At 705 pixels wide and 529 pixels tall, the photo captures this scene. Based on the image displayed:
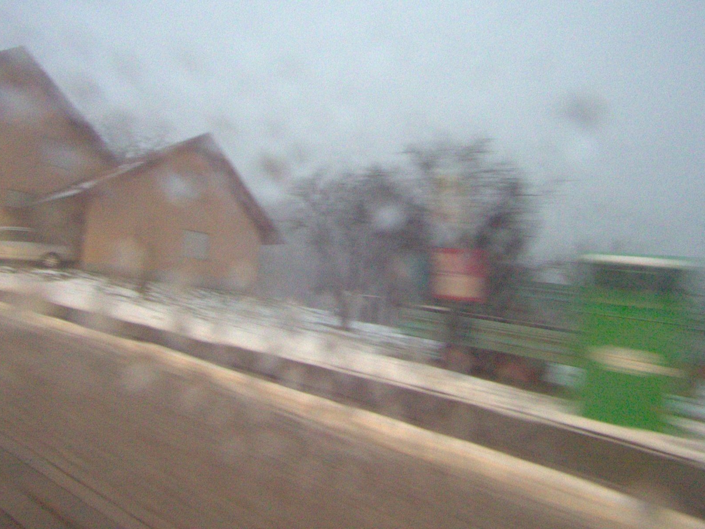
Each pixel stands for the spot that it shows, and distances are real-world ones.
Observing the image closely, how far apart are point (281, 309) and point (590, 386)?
15493 mm

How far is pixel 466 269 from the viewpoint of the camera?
650 cm

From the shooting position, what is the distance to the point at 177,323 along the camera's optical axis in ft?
28.3

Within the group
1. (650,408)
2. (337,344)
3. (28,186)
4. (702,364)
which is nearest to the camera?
(650,408)

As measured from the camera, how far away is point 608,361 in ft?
17.3

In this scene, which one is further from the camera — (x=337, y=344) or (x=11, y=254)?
(x=11, y=254)

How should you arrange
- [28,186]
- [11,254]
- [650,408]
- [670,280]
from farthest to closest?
[28,186] > [11,254] > [670,280] > [650,408]

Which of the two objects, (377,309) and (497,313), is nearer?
(497,313)

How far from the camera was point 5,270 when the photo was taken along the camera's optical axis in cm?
1373

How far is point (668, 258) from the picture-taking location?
5291mm

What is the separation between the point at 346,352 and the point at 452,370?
1.92 meters

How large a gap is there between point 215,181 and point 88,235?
6357 millimetres

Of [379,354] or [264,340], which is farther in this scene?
[379,354]

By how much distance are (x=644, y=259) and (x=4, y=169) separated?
2438 centimetres

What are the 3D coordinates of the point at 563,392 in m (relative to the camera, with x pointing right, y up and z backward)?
(3.80, -2.23, -7.88)

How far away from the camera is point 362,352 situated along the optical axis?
328 inches

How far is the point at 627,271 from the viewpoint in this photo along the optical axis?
5.96 m

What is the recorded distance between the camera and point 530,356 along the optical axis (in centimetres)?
713

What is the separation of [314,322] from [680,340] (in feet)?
41.6

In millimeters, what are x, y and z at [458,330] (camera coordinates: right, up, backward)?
(1506, -911, -6183)

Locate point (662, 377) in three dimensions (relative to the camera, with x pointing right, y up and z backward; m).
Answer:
(3.52, -1.24, -5.00)

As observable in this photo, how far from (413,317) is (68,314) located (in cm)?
667

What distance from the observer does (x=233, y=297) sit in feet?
65.3
